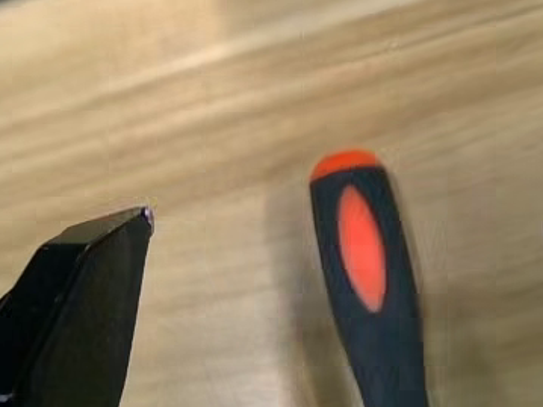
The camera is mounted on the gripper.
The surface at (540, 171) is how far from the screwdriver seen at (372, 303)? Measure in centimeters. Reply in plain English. The distance of the screwdriver seen at (372, 303) from the surface at (540, 171) is about 6.6 cm.
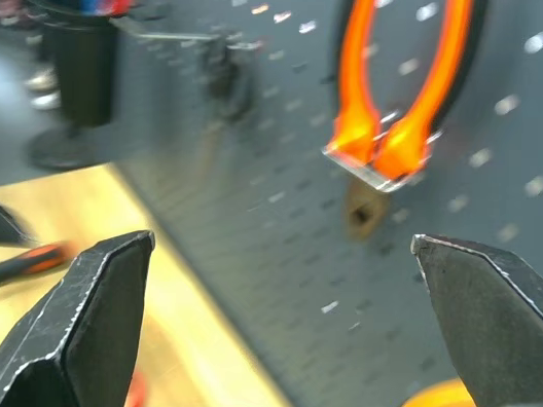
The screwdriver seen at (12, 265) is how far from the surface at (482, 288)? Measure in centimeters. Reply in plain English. The distance of the surface at (482, 288) from the screwdriver seen at (12, 265) is about 46.7 cm.
